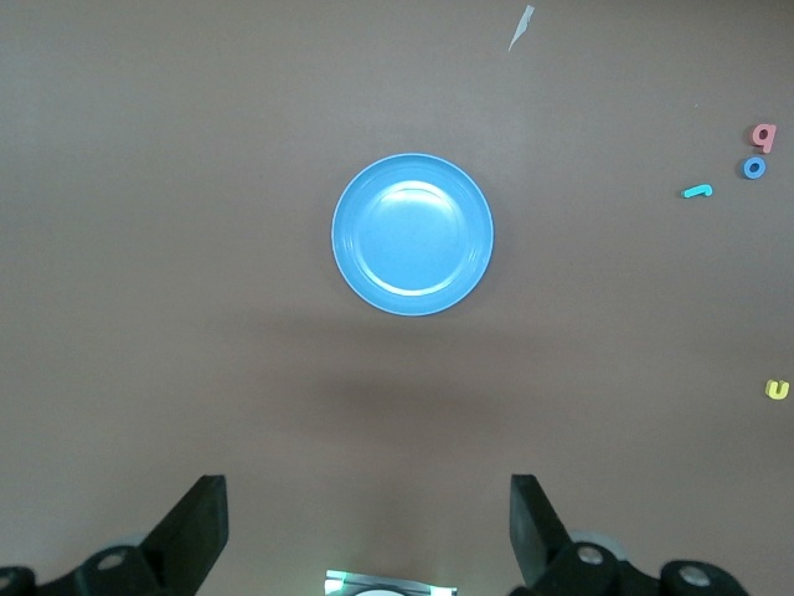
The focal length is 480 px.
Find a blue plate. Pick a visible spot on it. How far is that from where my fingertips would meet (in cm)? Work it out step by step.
Where the fingertips would meet: at (370, 485), depth ≈ 16.4 cm
Blue plate: at (412, 230), depth ≈ 60.2 cm
Forward = object depth - fingertip depth = 60.2 - 16.4 = 43.8 cm
Right of the fingertips ≈ 2.5 cm
Down from the fingertips ≈ -15.3 cm
Straight-line distance = √(forward² + right² + down²) = √(43.8² + 2.5² + (-15.3)²) = 46.5 cm
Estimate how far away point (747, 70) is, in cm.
56.1
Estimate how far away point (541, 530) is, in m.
0.117
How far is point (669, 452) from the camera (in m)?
0.650
